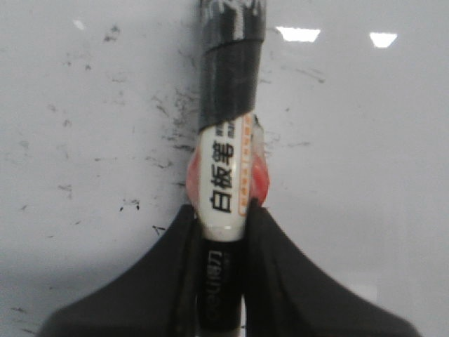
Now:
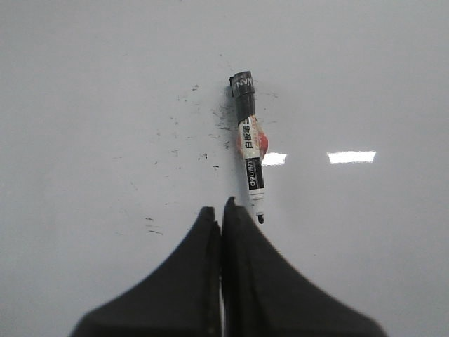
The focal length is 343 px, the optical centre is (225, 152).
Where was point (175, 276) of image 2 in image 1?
on the gripper
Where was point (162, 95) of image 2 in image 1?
[27, 48]
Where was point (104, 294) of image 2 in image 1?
out of view
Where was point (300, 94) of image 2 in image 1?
[383, 82]
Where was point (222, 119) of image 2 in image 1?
[178, 123]
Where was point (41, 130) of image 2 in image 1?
out of view
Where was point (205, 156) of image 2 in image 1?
[135, 204]
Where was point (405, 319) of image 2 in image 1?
out of view
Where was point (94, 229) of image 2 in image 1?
out of view
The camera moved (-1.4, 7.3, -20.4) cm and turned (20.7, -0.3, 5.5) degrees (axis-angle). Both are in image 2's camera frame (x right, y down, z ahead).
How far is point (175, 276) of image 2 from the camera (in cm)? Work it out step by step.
Match in image 1: it moves with the camera, so can't triangulate
Depth by eye ≈ 7.7 cm
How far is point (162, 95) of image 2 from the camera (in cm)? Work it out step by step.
Match in image 1: (27, 48)
Lens distortion: small
Corrected for the turn = (27, 48) rotated by (-20.7, 0.3, -5.5) degrees = (33, 193)
Disparity in x = 33 − 162 = -129 px
Pixels from centre = 33 − 225 = -192 px
Depth = (focal length × move right − pixels from centre × move ahead) ÷ disparity = (343 × (-1.4) − (-192) × (-20.4)) ÷ (-129) = (-480.2 − 3916.8) ÷ (-129) = -4397 ÷ (-129) = 34.1 cm
